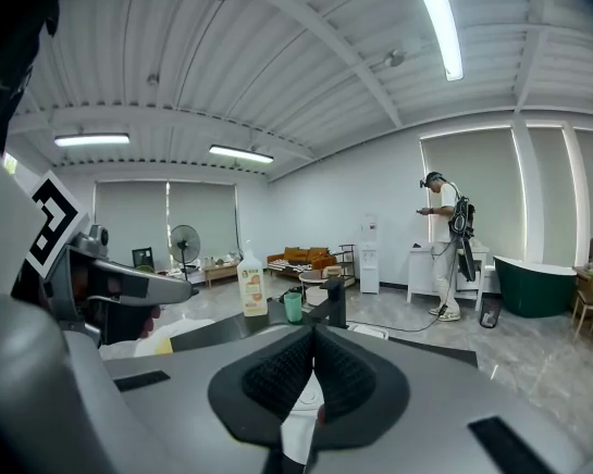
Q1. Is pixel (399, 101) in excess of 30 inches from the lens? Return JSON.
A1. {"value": true}

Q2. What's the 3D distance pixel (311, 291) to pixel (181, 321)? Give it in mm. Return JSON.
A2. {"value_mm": 1798}

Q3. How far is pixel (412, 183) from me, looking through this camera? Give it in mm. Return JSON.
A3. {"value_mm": 2401}

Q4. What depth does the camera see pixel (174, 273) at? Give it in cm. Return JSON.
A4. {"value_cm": 352.7}

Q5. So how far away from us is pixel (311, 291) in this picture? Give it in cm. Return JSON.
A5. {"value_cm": 245.3}

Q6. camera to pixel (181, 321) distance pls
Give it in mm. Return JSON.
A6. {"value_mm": 1571}

